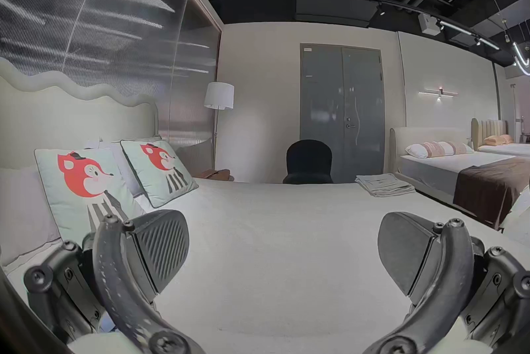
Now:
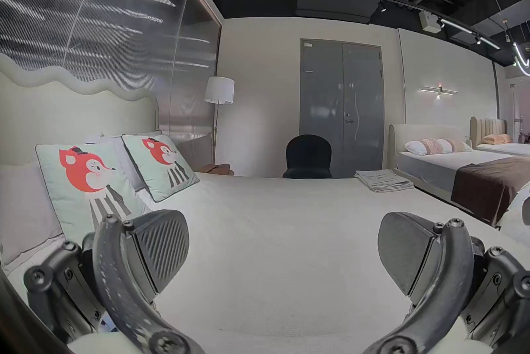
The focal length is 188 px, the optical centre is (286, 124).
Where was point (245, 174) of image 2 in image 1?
[245, 180]
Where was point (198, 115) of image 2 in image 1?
[197, 120]
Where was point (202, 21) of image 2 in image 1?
[202, 26]
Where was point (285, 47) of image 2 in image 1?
[285, 52]
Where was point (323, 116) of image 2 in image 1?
[323, 121]
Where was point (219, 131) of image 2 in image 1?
[219, 137]
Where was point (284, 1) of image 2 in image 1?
[283, 5]
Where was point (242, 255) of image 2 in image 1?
[239, 262]
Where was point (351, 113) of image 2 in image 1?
[351, 117]
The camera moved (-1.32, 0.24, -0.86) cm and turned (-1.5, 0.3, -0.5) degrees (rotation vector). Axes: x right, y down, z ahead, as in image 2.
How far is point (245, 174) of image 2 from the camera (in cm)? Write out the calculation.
Match in image 1: (245, 180)
Lens distortion: small
With the camera's turn undone = (245, 180) rotated by (1.5, -0.3, 0.5) degrees = (244, 174)
Shift in x = 244 − 245 = -1 px, too small to triangulate
Depth by eye ≈ 281.9 cm
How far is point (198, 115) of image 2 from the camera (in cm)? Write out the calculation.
Match in image 1: (197, 120)
Lens distortion: too large to triangulate
Depth by eye ≈ 231.7 cm
